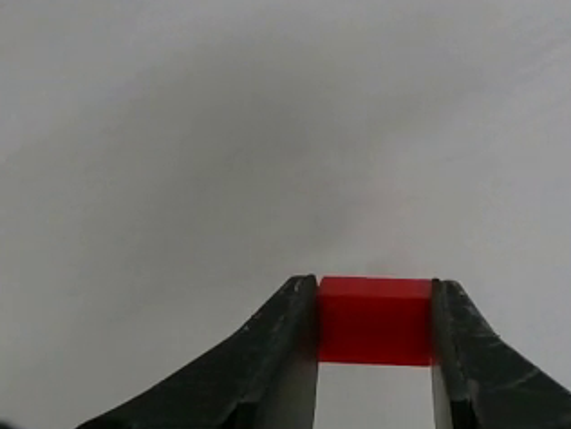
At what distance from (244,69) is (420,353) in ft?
0.272

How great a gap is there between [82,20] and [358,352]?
10.7 centimetres

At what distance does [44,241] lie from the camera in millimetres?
205

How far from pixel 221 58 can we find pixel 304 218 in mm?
45

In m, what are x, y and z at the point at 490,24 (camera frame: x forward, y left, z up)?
(0.163, -0.048, 0.045)

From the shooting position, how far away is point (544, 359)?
187 millimetres

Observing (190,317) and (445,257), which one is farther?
(190,317)

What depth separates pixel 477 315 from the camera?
11.4 centimetres

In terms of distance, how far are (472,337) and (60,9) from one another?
0.134m

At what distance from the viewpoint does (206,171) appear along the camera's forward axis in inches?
7.45

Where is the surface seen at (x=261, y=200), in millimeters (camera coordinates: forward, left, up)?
(189, 6, 4)

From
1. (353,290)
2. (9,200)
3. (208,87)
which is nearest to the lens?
(353,290)

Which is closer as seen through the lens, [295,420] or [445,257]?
[295,420]

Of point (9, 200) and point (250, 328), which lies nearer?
point (250, 328)

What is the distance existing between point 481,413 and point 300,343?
4.6 cm

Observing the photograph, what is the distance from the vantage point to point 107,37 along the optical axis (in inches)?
7.21

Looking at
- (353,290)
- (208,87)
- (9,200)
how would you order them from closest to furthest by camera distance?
(353,290), (208,87), (9,200)

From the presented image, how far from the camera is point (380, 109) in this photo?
17.5 cm

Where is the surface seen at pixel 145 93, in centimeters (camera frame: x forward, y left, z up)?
(18.6, 3.5, 3.0)

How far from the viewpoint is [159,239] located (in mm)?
198

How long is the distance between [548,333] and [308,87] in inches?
3.62

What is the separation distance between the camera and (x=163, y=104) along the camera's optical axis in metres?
0.186

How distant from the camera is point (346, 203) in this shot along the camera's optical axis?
184 millimetres
